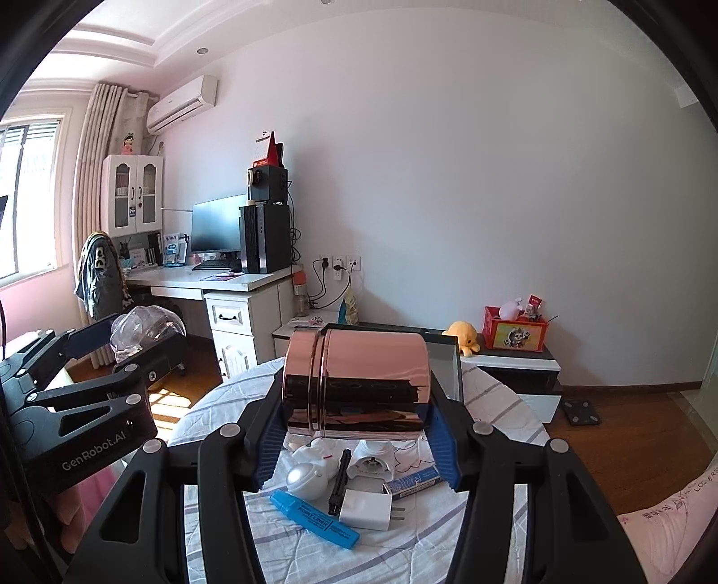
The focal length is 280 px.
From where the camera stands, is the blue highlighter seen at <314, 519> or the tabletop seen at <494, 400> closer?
the blue highlighter
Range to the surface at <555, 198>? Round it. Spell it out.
one hundred fifteen centimetres
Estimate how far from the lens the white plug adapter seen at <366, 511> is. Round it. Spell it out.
twenty-two centimetres
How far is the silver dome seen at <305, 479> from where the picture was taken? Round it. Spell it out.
twenty-four centimetres
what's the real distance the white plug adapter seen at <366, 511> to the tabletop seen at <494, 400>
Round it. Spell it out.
thirty centimetres
